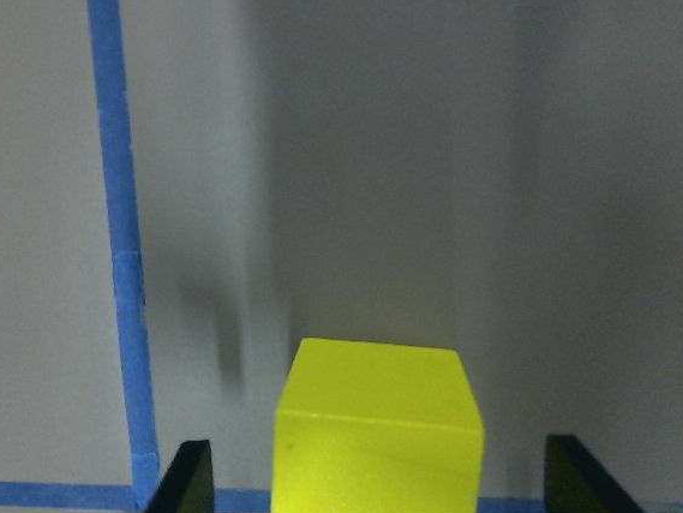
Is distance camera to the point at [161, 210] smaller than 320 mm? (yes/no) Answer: yes
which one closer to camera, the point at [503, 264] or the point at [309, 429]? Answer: the point at [309, 429]
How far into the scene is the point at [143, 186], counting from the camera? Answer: 169 mm
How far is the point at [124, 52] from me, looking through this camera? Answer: 161 mm
